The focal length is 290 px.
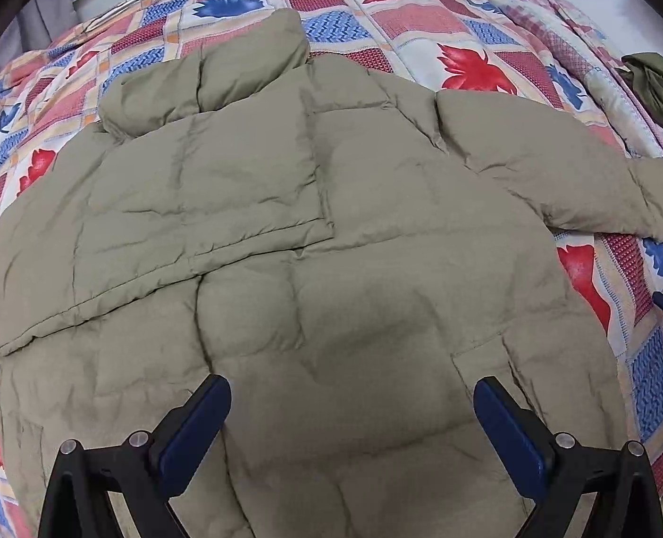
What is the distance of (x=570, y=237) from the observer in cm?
19.4

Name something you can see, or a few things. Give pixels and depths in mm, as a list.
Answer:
- collar [206,80]: 212 mm
- khaki puffer jacket [300,263]: 174 mm

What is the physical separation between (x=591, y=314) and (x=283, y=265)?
0.227 m

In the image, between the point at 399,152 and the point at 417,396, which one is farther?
the point at 399,152

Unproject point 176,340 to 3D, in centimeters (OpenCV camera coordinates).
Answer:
(-9.1, 4.0, 15.0)

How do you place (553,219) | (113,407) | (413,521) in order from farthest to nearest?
(553,219) → (113,407) → (413,521)

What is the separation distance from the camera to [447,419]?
13.5 cm

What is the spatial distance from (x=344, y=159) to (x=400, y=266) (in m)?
0.090

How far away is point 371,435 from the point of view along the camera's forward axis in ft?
0.430

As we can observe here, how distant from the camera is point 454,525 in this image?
0.103 meters

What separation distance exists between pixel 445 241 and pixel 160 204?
194 millimetres

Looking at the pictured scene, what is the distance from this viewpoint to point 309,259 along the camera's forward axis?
0.174 m

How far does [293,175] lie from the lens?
0.630 ft

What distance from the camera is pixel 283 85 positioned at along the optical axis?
0.724 ft

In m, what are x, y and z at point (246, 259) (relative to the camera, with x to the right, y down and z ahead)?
(-0.052, -0.006, 0.174)

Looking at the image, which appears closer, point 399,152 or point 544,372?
point 544,372

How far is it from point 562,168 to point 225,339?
299 mm

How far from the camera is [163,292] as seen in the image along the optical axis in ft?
0.529
